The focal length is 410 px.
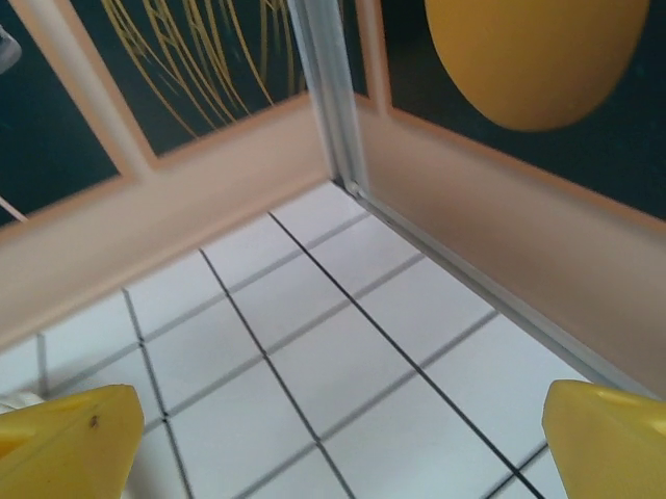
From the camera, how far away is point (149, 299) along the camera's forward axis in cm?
47.0

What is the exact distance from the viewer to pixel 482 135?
36.6 cm

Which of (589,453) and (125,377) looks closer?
(589,453)

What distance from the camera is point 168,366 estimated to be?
1.300ft

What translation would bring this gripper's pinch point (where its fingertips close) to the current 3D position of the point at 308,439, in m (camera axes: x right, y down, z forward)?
(-0.021, 0.110, 0.226)

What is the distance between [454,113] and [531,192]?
104 mm

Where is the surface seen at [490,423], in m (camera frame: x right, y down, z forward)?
(0.117, 0.125, 0.301)

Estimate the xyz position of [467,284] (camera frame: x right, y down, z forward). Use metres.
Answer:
(0.135, 0.030, 0.409)

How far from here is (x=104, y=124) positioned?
0.43m

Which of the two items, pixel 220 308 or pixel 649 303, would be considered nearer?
pixel 649 303

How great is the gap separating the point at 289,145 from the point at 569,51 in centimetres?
36.0

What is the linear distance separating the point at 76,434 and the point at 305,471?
0.870 feet

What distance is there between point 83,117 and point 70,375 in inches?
10.31

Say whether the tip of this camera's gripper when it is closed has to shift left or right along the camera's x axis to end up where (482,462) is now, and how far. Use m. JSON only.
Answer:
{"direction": "right", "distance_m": 0.102}

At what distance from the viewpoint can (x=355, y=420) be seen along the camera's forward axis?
1.060 ft

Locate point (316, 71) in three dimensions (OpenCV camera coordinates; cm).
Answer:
(-2.0, -22.7, 50.8)

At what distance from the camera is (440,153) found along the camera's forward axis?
1.393ft

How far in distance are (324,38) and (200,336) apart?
362mm

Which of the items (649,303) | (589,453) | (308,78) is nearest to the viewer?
(589,453)

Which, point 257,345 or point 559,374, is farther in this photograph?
point 257,345

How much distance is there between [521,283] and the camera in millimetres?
385

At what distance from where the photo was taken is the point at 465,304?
38.3 centimetres

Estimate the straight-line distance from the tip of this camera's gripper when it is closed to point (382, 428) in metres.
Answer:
0.24

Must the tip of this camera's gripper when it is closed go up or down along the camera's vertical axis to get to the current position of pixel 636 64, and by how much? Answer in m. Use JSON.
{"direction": "up", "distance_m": 0.145}

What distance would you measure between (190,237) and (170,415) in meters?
0.25

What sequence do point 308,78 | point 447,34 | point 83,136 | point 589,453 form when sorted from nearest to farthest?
point 589,453 → point 447,34 → point 83,136 → point 308,78

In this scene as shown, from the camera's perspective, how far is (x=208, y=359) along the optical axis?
39.4 centimetres
